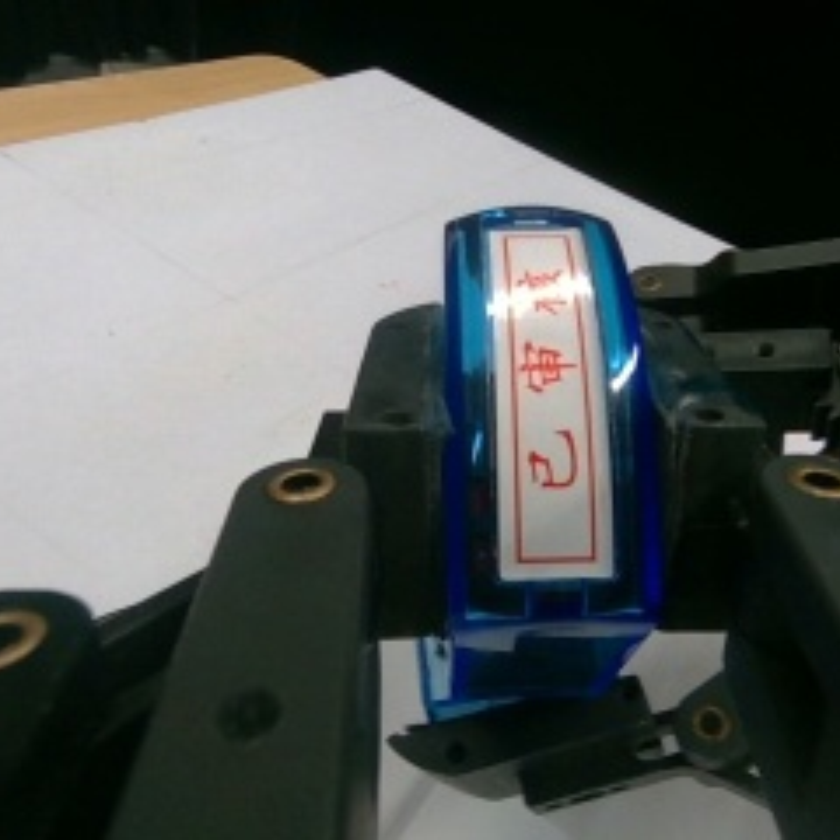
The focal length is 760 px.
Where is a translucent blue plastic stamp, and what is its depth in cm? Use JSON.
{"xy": [551, 463], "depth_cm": 8.7}
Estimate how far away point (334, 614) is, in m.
0.060
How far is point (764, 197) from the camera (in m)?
0.702
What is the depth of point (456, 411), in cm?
9.0
